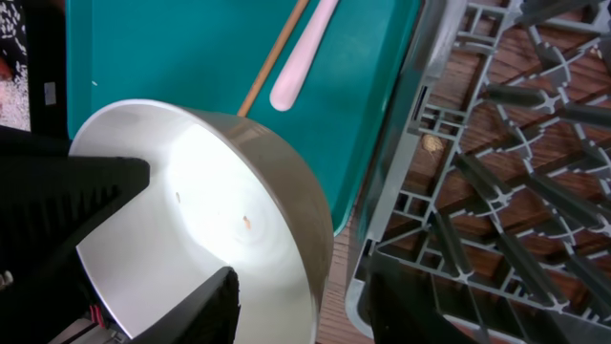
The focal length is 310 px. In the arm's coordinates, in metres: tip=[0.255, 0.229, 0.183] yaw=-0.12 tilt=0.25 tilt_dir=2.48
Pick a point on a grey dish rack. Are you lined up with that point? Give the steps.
Grey dish rack: at (512, 307)
Spot straight below the gripper: (350, 148)
Offset right in the image ≈ 0.141 m
Offset up in the image ≈ -0.119 m
Image right, in the arm's axes = (cos(yaw), sin(yaw)) = (cos(-0.12), sin(-0.12)) = (0.993, -0.120)
Image up, in the arm's axes = (-sin(yaw), cos(yaw)) = (0.120, 0.993)
Move = offset right · image right + offset up · image up = 0.141 · (0.993, -0.120) + (-0.119) · (0.120, 0.993) = (0.126, -0.135) m
Target = tip + move = (0.255, 0.229) + (0.126, -0.135) = (0.381, 0.094) m
Distance to move = √(0.126² + (-0.135)²) = 0.185 m
Lined up (within 0.02 m)? 0.185 ≥ 0.02, so no
